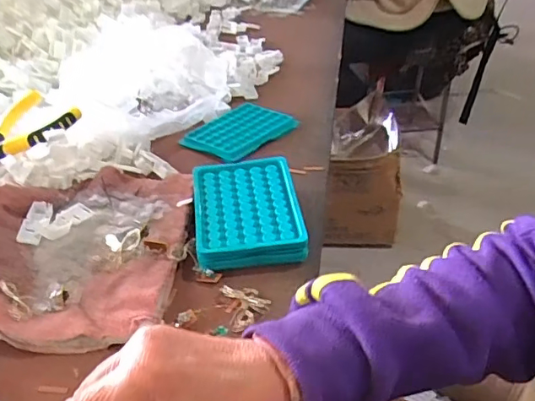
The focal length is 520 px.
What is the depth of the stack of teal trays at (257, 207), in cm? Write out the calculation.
Edges: (193, 215), (303, 215)
Physical size ≈ 10.3 cm
Apparent size = 303 - 193 = 110 px
Depth = focal length × physical size / apparent size = 520 × 10.3 / 110 = 48.7 cm
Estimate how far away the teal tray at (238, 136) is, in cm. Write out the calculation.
Edges: (180, 144), (298, 121)
Physical size ≈ 15.2 cm
Apparent size = √((298 - 180)² + (144 - 121)²) = 120 px
Depth = focal length × physical size / apparent size = 520 × 15.2 / 120 = 65.9 cm
